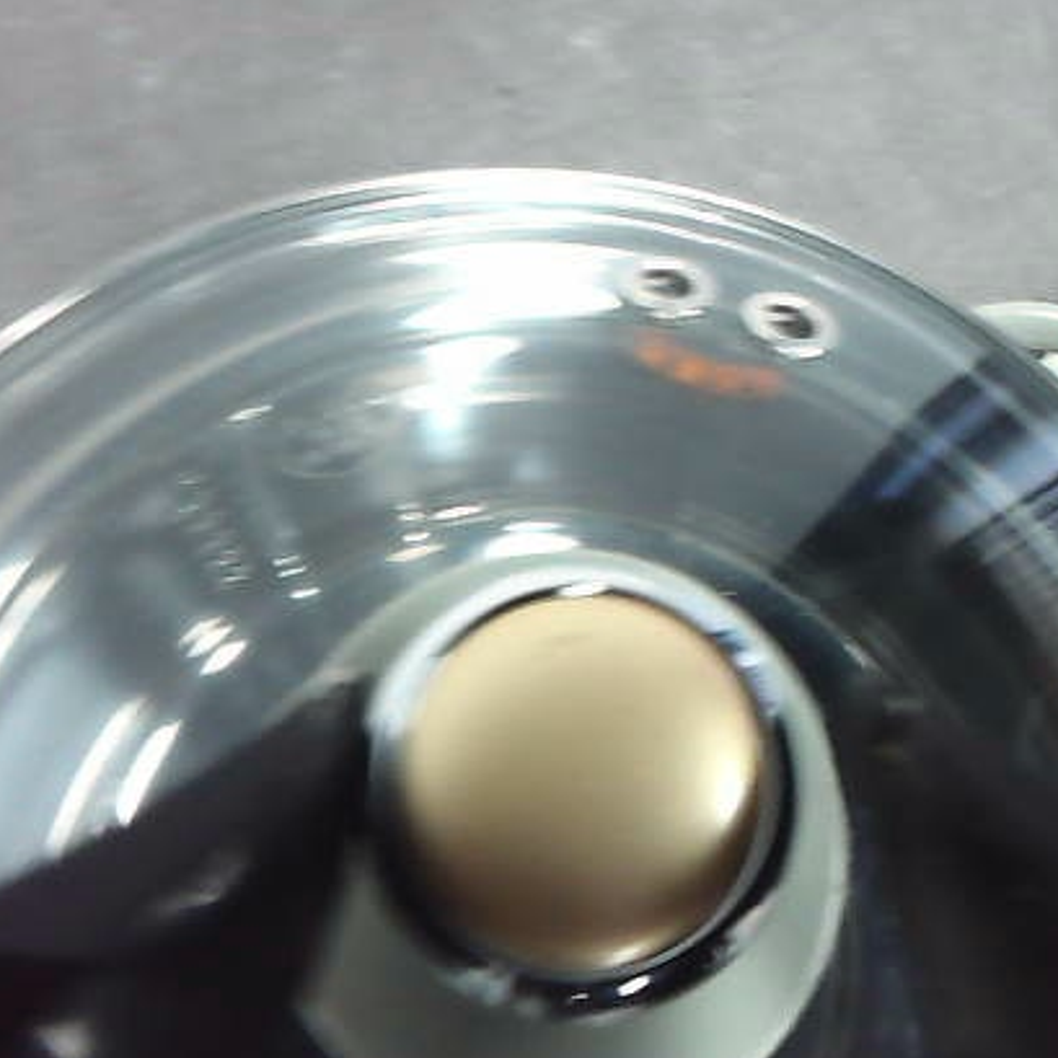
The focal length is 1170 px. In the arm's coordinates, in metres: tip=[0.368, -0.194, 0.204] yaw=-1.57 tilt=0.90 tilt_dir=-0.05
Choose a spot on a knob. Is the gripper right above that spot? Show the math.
Knob: at (580, 785)
Going straight down, the gripper lands at: (611, 709)
Offset right in the picture ≈ -0.004 m
Offset up in the picture ≈ -0.010 m
Picture right, in the arm's axes = (cos(yaw), sin(yaw)) = (cos(-1.57), sin(-1.57)) = (0.001, -1.000)
Picture up, in the arm's axes = (-sin(yaw), cos(yaw)) = (1.000, 0.001)
Move = offset right × picture right + offset up × picture up = -0.004 × (0.001, -1.000) + (-0.010) × (1.000, 0.001) = (-0.010, 0.004) m
Goal = tip + move = (0.368, -0.194) + (-0.010, 0.004) = (0.358, -0.190) m
Distance to move = √((-0.010)² + 0.004²) = 0.011 m
Lined up (within 0.02 m)? 0.011 < 0.02, so yes
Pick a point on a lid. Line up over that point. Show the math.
Lid: at (415, 368)
Going straight down, the gripper lands at: (611, 709)
Offset right in the picture ≈ -0.033 m
Offset up in the picture ≈ 0.083 m
Picture right, in the arm's axes = (cos(yaw), sin(yaw)) = (cos(-1.57), sin(-1.57)) = (0.001, -1.000)
Picture up, in the arm's axes = (-sin(yaw), cos(yaw)) = (1.000, 0.001)
Move = offset right × picture right + offset up × picture up = -0.033 × (0.001, -1.000) + 0.083 × (1.000, 0.001) = (0.083, 0.033) m
Goal = tip + move = (0.368, -0.194) + (0.083, 0.033) = (0.451, -0.161) m
Distance to move = √(0.083² + 0.033²) = 0.089 m
Already lined up (within 0.02 m)? 0.089 ≥ 0.02, so no
